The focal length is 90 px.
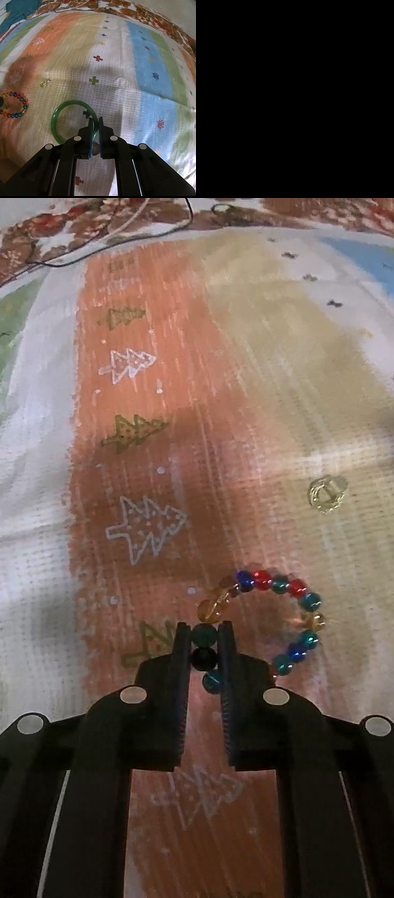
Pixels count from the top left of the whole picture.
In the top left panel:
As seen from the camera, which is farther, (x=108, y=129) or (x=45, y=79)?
(x=45, y=79)

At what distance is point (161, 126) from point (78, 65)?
200mm

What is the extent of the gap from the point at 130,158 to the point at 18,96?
20.2cm

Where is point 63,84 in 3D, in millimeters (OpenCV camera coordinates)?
(-61, -23, 154)

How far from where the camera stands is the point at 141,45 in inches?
9.07

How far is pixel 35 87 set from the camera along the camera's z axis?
0.148m

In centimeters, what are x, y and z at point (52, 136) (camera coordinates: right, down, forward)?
(-7.1, 6.0, 12.2)

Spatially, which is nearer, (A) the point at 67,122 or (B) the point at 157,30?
(A) the point at 67,122

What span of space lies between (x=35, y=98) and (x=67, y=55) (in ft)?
0.365

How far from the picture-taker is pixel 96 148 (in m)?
0.120

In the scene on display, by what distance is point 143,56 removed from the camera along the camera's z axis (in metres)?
0.208

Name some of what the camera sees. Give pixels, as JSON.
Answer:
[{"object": "green bangle", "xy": [61, 112]}, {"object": "silver ring", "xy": [95, 149]}]

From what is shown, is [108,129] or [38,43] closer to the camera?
[108,129]

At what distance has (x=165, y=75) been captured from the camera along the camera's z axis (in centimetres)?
19.7

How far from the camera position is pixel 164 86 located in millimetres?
181

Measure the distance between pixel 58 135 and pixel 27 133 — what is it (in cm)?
6.2

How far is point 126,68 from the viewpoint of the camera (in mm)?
180

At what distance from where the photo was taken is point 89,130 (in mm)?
90
